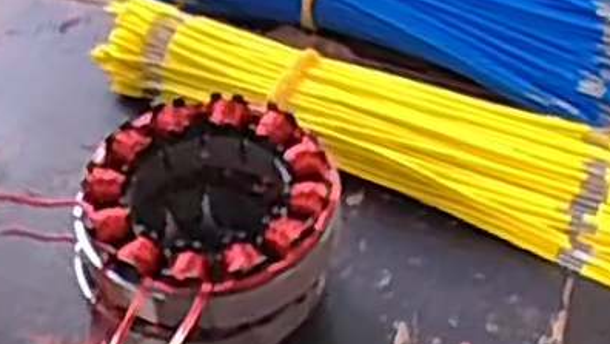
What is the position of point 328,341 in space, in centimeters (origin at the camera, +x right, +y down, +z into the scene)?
(0.9, 6.2, 41.4)

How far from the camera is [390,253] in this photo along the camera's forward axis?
1.457 ft

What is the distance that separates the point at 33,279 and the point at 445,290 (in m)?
0.157

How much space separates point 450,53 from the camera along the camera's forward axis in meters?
0.503

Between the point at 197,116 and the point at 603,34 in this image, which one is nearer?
the point at 197,116

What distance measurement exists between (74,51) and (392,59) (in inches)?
5.78

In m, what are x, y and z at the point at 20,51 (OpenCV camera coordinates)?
(-0.131, -0.056, 0.530)

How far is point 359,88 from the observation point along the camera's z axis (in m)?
0.477

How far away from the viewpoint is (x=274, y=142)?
1.318ft

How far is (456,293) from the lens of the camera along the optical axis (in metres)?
0.428

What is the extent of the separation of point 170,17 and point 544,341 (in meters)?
0.213

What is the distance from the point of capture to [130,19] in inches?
19.55

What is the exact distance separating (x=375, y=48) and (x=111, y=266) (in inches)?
7.84

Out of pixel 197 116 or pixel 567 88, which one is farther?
pixel 567 88

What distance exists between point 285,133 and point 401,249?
0.076 m

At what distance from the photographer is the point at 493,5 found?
19.78 inches

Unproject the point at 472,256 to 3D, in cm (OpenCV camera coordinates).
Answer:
(6.5, 3.3, 44.1)

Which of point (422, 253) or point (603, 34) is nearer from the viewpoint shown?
point (422, 253)

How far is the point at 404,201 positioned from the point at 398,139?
25 mm

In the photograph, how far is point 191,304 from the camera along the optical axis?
357 millimetres

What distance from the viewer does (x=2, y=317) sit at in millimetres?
426
